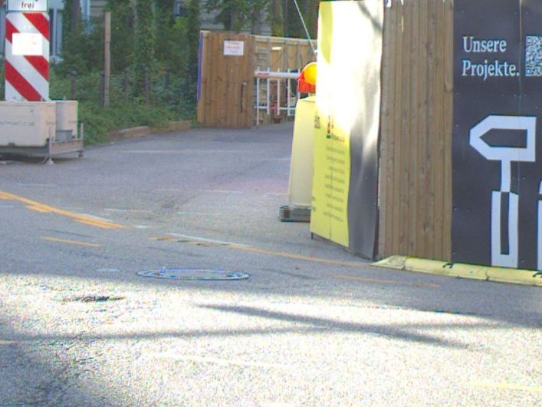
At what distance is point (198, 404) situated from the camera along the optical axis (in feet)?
38.3

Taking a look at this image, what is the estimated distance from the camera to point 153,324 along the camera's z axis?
1502 centimetres

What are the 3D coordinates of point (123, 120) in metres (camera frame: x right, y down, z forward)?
(-2.51, -1.41, 44.88)

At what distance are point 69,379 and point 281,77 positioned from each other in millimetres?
43647

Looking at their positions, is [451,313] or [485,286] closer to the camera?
[451,313]

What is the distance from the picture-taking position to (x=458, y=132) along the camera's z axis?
1948 centimetres

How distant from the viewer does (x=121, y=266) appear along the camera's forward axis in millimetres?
18688

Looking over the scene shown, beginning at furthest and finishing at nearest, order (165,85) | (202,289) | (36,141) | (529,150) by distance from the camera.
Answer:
(165,85) > (36,141) > (529,150) > (202,289)

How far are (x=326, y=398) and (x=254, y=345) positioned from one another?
6.70 ft

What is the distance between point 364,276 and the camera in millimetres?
18330

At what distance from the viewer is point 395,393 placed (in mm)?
12105

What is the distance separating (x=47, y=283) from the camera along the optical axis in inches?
688

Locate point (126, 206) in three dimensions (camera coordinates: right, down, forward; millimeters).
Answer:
(-1384, 22, 25131)

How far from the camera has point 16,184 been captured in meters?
28.5

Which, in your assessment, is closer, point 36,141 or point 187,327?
point 187,327

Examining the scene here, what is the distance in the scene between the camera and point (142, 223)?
2325 cm

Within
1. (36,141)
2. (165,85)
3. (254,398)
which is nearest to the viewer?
(254,398)

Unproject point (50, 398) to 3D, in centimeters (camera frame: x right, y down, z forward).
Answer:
(-100, 87, 1201)

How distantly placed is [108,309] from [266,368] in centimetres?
308

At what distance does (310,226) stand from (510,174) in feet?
15.2

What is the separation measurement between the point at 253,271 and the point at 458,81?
230 cm

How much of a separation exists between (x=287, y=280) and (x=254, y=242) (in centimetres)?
352
